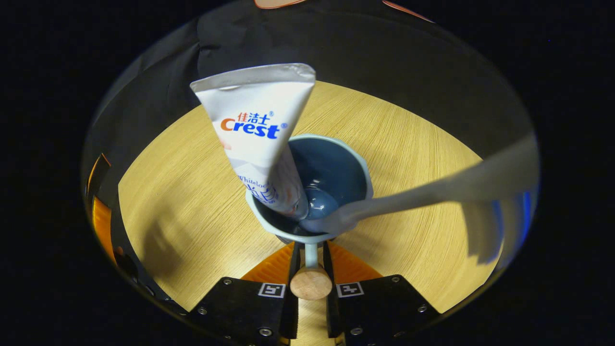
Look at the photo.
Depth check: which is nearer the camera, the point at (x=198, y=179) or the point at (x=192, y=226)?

The point at (x=192, y=226), it seems.

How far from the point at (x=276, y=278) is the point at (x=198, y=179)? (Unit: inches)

It comes to 12.1 inches.

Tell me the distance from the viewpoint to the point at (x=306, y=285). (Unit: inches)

The camera is 2.6 inches from the point at (x=306, y=285).

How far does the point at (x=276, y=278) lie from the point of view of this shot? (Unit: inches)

About 3.0 inches from the camera.

